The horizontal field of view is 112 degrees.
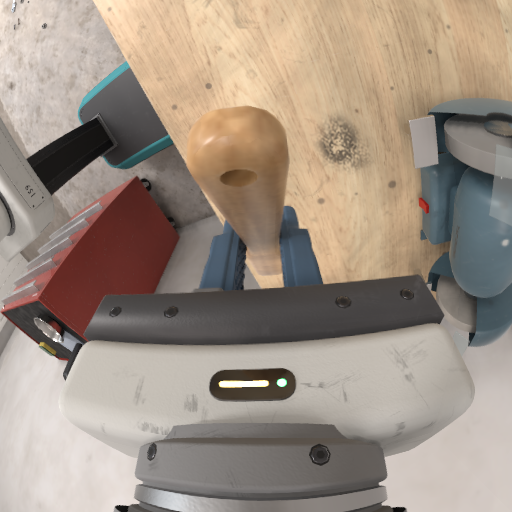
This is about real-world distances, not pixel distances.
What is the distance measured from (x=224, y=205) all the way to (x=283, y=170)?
0.024m

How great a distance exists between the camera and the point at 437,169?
11.42 inches

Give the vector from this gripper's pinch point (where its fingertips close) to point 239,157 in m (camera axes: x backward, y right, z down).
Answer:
(0.114, -0.007, 0.002)

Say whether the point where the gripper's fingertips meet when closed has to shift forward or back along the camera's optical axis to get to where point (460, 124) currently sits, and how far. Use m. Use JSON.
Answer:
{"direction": "forward", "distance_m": 0.045}

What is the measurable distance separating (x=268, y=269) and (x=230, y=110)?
0.671ft

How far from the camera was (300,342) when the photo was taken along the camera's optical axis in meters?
0.062

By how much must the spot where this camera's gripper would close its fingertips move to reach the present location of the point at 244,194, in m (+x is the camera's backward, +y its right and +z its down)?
(0.097, -0.007, 0.005)

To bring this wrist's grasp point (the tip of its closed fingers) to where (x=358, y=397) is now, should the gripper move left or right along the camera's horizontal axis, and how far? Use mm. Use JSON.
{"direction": "right", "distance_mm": 18}

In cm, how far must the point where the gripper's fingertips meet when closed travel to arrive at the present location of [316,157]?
24.7

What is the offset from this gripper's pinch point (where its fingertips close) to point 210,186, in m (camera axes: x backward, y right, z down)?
(0.103, -0.015, 0.005)

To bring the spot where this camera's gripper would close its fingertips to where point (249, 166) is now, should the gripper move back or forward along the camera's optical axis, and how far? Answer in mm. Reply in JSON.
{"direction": "back", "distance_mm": 111}

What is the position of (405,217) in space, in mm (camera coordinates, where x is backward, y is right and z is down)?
(-407, 265, -68)

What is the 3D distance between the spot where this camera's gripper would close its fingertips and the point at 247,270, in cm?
89.9

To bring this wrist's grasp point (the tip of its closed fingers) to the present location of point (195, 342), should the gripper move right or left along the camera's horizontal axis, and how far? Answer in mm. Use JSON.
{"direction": "left", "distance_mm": 20}

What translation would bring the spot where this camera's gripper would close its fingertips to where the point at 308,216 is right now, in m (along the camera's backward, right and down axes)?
(-0.270, 0.085, -0.046)

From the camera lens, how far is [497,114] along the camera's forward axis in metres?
0.194

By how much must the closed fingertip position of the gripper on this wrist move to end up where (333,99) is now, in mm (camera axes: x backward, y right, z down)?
(-134, 100, -189)

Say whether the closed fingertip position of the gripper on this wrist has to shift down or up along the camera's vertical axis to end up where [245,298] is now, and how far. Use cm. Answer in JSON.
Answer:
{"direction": "down", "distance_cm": 3.4}

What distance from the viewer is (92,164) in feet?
4.429

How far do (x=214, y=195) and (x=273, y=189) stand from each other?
0.015 metres
